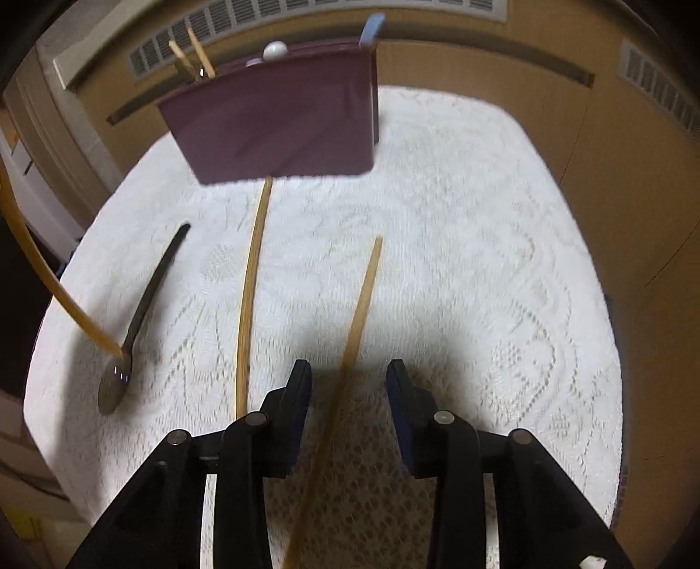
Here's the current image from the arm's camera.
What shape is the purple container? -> Boxy, roughly rectangular
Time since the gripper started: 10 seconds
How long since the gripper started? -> The gripper started 10 seconds ago.
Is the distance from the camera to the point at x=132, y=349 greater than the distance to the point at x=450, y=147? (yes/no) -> no
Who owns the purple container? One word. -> Unknown
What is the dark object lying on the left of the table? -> A spoon
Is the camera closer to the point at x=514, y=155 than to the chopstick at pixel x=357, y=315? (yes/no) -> no
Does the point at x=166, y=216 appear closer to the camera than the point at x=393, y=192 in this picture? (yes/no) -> no
